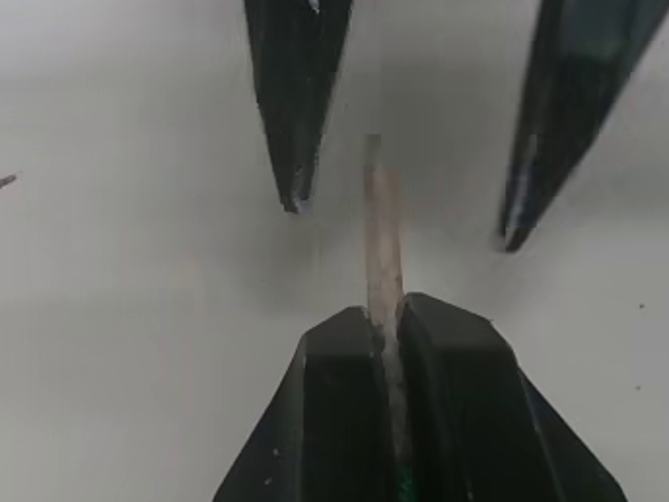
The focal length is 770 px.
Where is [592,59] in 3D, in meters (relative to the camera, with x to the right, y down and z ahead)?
(0.032, -0.024, 0.097)

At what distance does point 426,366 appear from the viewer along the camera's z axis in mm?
79

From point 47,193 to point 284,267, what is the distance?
2.01 inches

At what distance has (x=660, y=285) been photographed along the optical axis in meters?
0.135

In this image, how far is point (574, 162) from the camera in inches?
3.95

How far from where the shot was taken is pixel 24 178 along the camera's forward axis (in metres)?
0.152

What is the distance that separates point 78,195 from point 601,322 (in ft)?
0.328

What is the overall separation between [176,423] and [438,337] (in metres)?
0.059

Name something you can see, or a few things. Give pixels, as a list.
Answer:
- thin green lace (378, 242)

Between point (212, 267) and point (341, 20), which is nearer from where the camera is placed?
point (341, 20)

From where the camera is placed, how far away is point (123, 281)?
138mm

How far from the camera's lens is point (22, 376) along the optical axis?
12.9 cm

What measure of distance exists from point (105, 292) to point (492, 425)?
3.45 inches

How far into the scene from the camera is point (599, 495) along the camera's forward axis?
2.59 inches

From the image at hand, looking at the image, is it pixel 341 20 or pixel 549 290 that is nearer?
pixel 341 20

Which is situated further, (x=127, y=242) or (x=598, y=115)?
(x=127, y=242)

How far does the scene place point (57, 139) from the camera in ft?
0.516

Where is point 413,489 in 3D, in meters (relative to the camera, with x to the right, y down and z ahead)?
(0.008, 0.024, 0.078)
